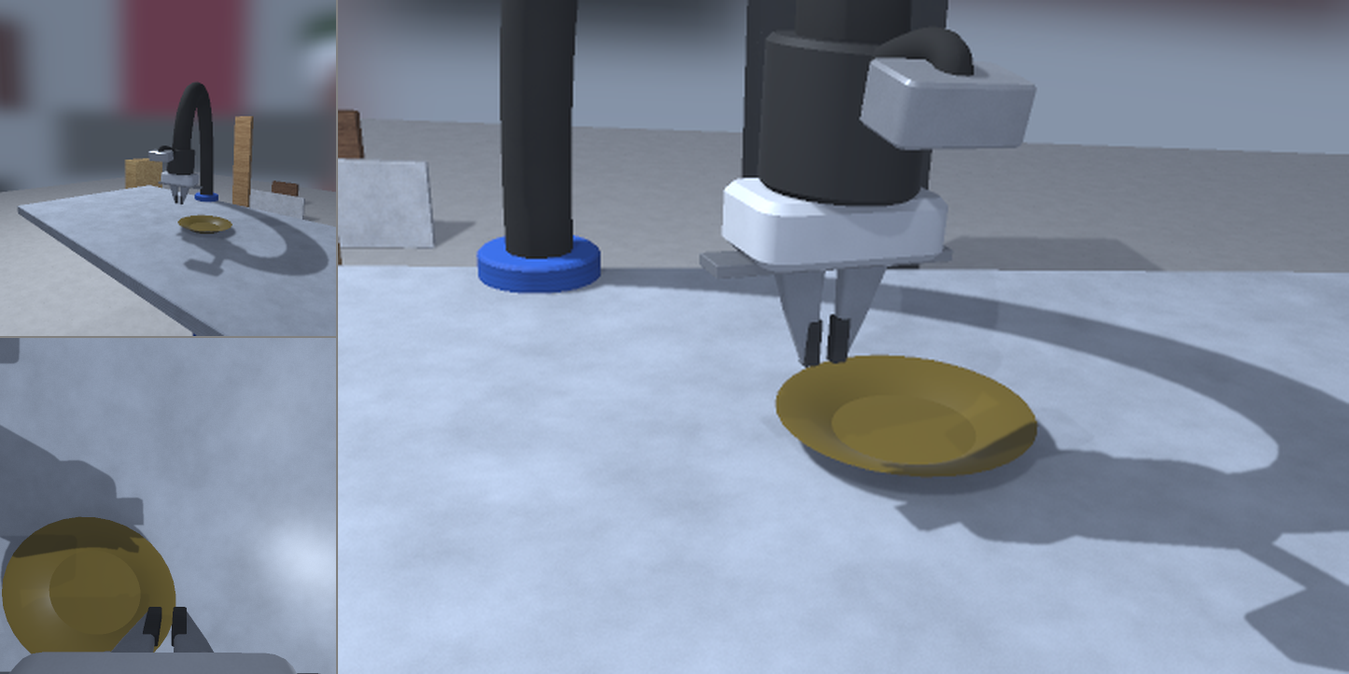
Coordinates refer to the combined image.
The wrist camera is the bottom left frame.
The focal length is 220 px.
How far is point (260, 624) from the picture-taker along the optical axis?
7.97 inches

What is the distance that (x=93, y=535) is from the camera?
0.606 feet

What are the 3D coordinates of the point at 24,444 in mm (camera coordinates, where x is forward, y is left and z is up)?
(188, 117, 50)

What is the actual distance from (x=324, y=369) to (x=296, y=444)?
0.06 metres

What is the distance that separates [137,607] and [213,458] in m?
0.15

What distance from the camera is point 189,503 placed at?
0.19 meters

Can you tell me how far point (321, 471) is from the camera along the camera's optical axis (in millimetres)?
179

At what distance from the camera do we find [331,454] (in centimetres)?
17.7

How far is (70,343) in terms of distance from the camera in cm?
17.5

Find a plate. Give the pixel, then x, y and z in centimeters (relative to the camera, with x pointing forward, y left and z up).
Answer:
(84, 586), at (20.0, 7.3, -7.2)

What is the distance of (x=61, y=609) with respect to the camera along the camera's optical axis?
0.20m

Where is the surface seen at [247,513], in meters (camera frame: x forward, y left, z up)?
(0.188, -0.071, -0.007)

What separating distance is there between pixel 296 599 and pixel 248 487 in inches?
4.57

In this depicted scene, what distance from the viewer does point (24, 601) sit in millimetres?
196
